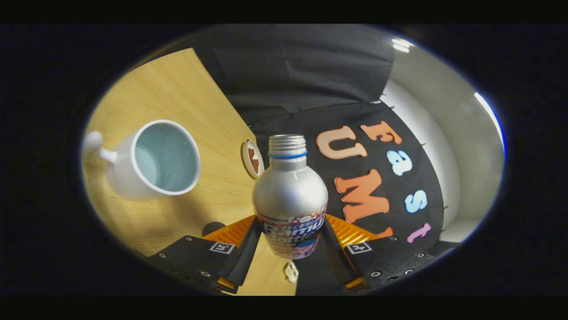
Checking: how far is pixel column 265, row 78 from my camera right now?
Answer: 66.1 centimeters.
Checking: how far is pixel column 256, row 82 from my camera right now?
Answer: 67.0 centimeters.
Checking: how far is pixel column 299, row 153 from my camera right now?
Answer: 10.5 centimeters.
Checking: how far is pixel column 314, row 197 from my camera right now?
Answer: 10.7 centimeters.
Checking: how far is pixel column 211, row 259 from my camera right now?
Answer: 5.8 centimeters.
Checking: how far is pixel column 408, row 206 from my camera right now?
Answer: 68.1 centimeters.
